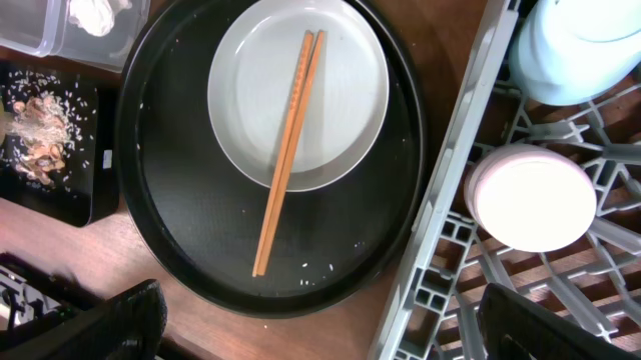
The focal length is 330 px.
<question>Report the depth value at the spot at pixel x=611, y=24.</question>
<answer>The camera is 15.8 centimeters from the spot at pixel x=611, y=24.</answer>
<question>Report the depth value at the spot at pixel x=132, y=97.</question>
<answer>The camera is 38.8 centimeters from the spot at pixel x=132, y=97.</answer>
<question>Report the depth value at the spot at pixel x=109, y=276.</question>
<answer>The camera is 45.4 centimeters from the spot at pixel x=109, y=276.</answer>
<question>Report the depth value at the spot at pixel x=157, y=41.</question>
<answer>The camera is 37.0 centimeters from the spot at pixel x=157, y=41.</answer>
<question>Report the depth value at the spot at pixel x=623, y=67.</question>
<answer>The camera is 17.8 centimeters from the spot at pixel x=623, y=67.</answer>
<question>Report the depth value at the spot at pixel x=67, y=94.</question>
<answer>The camera is 43.5 centimeters from the spot at pixel x=67, y=94.</answer>
